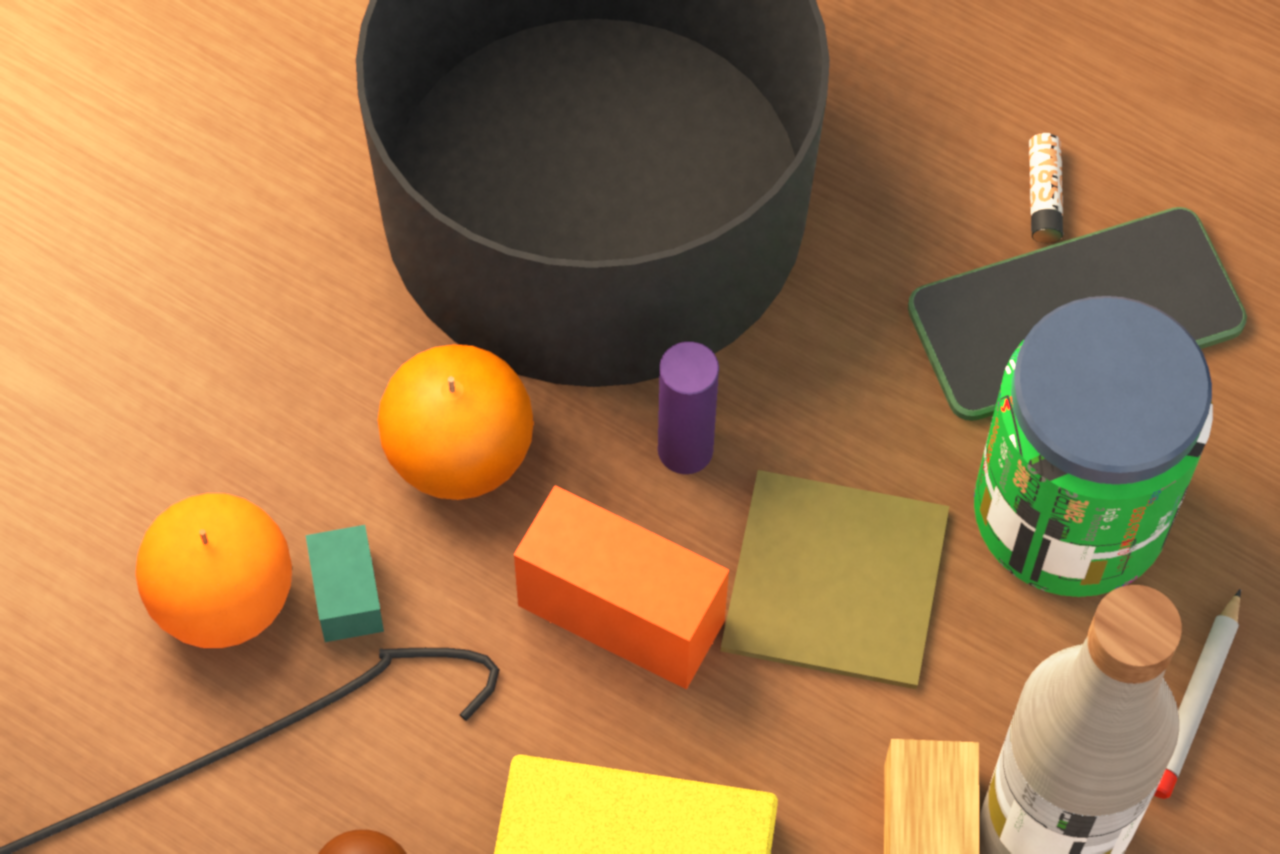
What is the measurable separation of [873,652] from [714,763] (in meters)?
0.083

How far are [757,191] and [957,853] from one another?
0.331 meters

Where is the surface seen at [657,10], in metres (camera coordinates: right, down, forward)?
(0.008, -0.193, 1.392)

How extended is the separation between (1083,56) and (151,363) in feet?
1.490

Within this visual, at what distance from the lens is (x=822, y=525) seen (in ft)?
4.241

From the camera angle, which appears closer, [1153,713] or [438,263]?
[1153,713]

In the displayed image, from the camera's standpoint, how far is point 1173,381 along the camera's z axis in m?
1.189

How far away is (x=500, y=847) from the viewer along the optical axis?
1.208 meters

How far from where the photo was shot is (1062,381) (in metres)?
1.188

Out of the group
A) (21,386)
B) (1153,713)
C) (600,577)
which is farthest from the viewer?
(21,386)

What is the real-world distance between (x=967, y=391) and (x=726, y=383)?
10.6 cm

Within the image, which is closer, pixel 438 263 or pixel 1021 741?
pixel 1021 741

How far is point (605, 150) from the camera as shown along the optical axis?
1375mm

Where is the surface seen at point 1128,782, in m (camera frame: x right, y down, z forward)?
(0.179, 0.130, 1.097)

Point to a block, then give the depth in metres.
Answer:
[344, 583], 1.258 metres

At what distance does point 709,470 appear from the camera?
130.9 cm

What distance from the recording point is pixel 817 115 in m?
1.254

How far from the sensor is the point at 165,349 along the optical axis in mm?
1333
